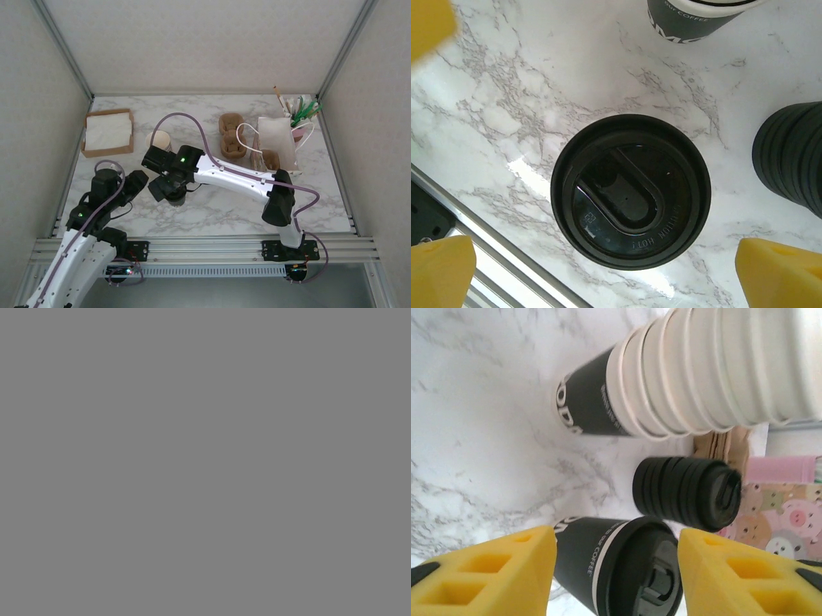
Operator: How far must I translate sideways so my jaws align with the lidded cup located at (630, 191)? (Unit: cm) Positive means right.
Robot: +1.2
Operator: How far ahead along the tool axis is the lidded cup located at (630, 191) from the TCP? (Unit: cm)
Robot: 4.3
